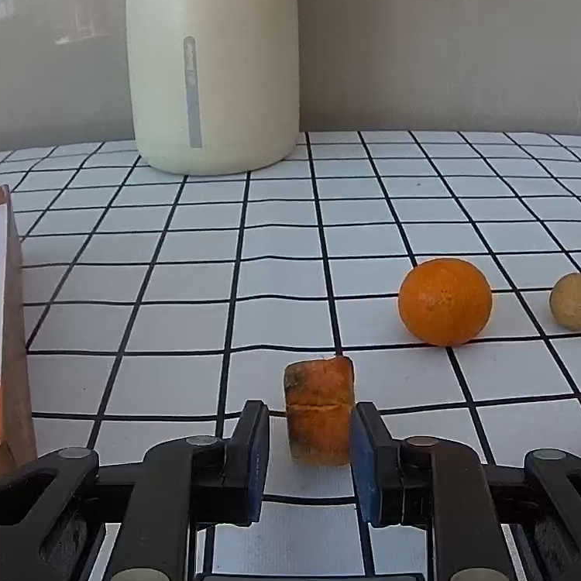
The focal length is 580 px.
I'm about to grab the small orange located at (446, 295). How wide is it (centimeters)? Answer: about 4.0 cm
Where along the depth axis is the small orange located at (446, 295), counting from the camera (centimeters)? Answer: about 22.8 cm
